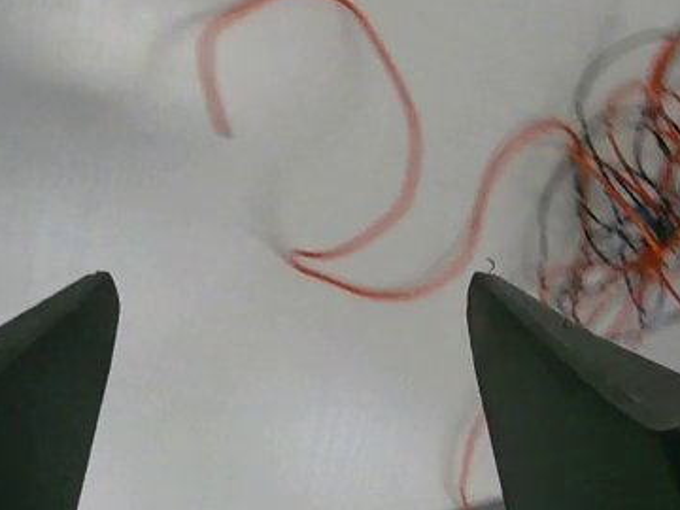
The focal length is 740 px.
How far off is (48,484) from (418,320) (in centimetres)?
21.8

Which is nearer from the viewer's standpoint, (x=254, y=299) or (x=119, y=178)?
(x=119, y=178)

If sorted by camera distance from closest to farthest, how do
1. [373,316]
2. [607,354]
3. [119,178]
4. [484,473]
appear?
[607,354] < [119,178] < [373,316] < [484,473]

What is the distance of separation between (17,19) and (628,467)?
0.559 feet

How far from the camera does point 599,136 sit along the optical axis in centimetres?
34.1

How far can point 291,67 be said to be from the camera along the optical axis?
0.763 ft

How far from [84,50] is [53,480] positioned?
123 mm

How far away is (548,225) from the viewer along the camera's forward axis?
342mm

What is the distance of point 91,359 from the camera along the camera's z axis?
0.131 m

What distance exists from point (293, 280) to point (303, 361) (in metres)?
0.036

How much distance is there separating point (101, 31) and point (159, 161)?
0.042m

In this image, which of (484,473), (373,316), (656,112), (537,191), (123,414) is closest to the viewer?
(123,414)

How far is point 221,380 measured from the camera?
265mm

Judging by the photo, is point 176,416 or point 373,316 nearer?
point 176,416

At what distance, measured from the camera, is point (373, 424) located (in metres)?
0.323

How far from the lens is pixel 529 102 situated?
0.305 metres

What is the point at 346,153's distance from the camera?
25.9 cm

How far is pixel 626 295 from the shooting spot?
0.404m

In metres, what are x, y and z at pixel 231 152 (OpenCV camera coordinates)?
(-0.036, -0.032, 0.232)

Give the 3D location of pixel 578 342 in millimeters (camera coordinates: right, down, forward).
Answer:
(33, 12, 107)

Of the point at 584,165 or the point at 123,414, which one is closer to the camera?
the point at 123,414

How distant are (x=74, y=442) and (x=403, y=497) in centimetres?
25.8

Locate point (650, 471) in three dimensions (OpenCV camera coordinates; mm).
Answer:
(30, 21, 77)
